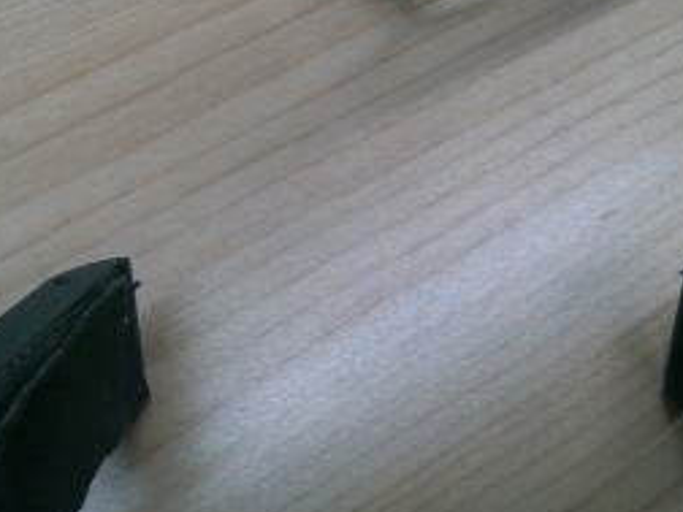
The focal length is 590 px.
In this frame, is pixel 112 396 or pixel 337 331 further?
pixel 337 331

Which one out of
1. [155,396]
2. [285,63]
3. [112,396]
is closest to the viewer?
[112,396]

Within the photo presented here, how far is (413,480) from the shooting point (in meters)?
0.10

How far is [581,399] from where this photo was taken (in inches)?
3.94

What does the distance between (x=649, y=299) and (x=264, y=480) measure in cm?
7.5

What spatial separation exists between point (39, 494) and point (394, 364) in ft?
0.19

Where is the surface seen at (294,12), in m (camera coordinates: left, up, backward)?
(0.011, 0.055, -0.131)

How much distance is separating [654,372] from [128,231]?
0.10 metres

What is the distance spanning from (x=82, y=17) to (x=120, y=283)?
8.0 cm

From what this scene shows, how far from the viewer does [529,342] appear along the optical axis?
0.341 feet

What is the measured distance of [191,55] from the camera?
12.7 cm

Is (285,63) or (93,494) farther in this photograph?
(285,63)

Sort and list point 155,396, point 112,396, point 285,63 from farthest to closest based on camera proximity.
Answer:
1. point 285,63
2. point 155,396
3. point 112,396

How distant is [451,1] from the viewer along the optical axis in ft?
0.43

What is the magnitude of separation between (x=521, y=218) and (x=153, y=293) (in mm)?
71

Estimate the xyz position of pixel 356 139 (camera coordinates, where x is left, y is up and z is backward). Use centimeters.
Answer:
(-0.3, 2.4, -11.9)

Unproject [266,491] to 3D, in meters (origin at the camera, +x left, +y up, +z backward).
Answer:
(0.012, -0.038, -0.096)

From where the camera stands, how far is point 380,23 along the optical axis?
130 millimetres

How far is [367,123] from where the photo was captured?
0.396ft

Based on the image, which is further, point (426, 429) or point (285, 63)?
point (285, 63)

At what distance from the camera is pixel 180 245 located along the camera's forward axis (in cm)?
11.1

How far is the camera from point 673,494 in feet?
0.31

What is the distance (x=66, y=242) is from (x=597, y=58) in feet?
0.38
